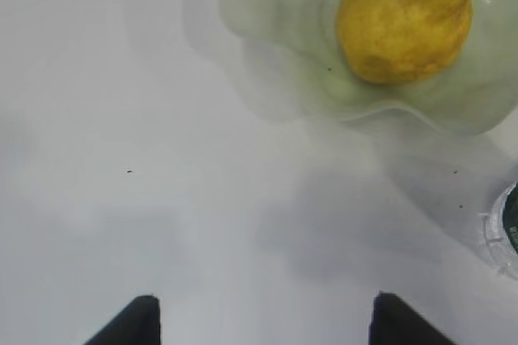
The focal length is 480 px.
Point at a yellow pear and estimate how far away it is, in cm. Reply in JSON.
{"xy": [400, 29], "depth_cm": 25.4}
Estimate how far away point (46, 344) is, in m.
0.262
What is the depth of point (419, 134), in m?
0.297
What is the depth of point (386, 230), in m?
0.279
